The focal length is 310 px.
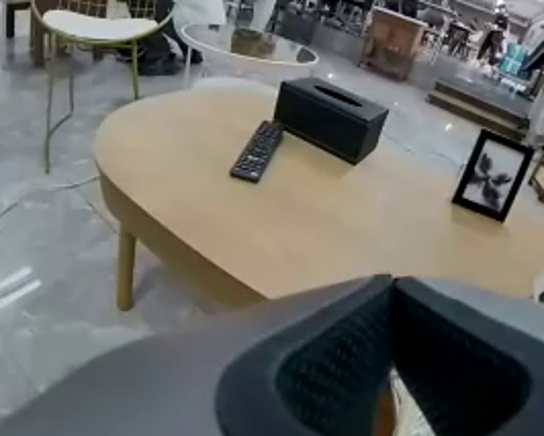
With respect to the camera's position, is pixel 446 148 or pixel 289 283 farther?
pixel 446 148

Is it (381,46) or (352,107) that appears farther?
(381,46)

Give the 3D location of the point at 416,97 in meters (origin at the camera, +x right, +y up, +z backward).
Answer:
(1.439, 1.214, -2.749)

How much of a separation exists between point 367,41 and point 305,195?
3.477 m

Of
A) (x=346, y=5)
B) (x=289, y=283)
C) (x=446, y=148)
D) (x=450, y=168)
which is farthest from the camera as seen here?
(x=346, y=5)

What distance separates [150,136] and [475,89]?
12.082ft

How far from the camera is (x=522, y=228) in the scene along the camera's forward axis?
0.465 metres

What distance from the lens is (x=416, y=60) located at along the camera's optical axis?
10.269 ft

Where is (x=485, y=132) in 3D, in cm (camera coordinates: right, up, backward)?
(37.3, 13.8, -44.2)

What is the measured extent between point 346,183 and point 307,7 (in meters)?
4.349

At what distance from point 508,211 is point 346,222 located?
322 mm

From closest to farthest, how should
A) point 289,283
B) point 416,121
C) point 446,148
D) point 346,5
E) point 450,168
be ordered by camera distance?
point 289,283, point 450,168, point 446,148, point 416,121, point 346,5

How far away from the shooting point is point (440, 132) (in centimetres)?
207.0

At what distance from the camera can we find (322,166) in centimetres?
54.9

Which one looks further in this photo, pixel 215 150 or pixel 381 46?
pixel 381 46

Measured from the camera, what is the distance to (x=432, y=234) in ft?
1.449

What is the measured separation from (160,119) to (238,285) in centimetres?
37.2

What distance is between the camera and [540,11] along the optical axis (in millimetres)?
2601

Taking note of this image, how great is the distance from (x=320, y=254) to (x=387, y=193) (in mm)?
202

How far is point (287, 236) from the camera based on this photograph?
41.2 centimetres

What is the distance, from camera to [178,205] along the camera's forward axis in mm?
425

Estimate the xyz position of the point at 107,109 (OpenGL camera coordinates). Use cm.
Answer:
(-83.6, 47.2, -149.6)

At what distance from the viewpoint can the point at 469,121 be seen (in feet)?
8.027
